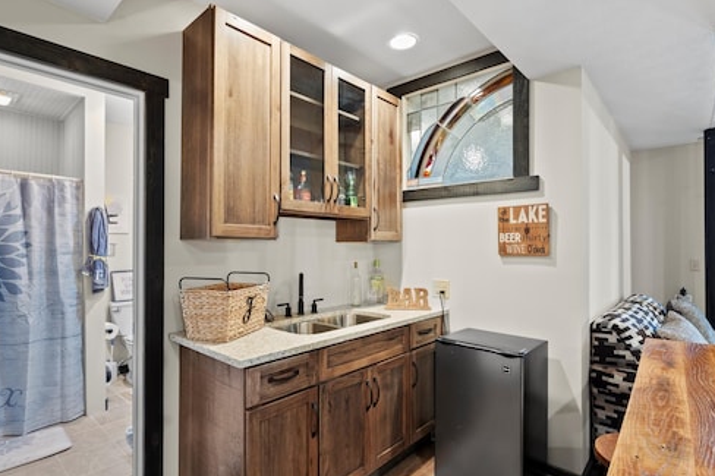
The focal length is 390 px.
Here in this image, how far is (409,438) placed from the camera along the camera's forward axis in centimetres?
238

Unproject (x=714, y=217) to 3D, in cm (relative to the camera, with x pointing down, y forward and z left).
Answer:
(-18, 367, -316)

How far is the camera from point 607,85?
2541 mm

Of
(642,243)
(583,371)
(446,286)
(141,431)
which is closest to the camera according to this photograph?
(141,431)

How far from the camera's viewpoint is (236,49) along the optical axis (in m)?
1.85

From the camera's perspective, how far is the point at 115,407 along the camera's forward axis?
315cm

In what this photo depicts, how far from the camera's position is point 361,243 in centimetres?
301

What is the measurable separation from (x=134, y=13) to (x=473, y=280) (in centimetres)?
241

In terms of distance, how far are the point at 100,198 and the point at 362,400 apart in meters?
2.76

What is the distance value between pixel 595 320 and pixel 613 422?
1.85 ft

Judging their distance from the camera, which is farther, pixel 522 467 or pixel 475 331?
pixel 475 331

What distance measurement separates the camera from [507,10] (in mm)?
1764

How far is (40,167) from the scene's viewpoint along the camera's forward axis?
3.48m

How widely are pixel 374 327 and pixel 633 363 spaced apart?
55.9 inches

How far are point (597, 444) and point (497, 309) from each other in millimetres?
993

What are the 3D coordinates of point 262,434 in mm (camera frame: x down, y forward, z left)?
(805, 1561, 391)

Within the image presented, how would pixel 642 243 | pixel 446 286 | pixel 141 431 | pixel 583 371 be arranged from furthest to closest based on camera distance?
pixel 642 243 > pixel 446 286 > pixel 583 371 > pixel 141 431

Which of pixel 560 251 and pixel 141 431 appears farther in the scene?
pixel 560 251

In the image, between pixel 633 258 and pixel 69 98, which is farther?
pixel 633 258

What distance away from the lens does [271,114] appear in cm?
201

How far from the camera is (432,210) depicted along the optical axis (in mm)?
2828

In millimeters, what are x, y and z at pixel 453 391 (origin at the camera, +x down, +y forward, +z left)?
(841, 2149, -516)

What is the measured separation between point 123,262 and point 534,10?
404 cm
